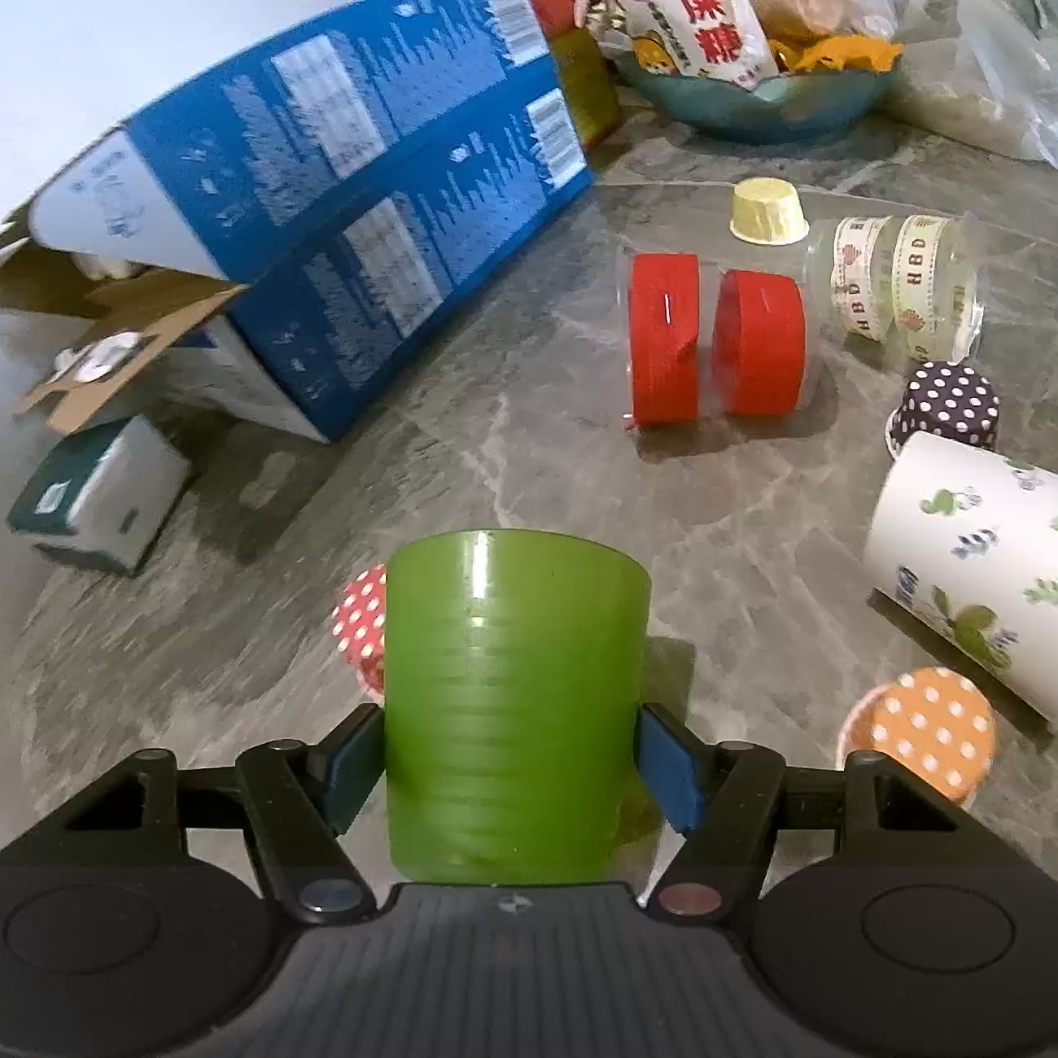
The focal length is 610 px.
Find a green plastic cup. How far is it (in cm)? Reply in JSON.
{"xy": [509, 701], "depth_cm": 12.5}
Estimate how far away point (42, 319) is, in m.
0.330
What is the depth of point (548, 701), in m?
0.126
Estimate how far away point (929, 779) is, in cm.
11.9
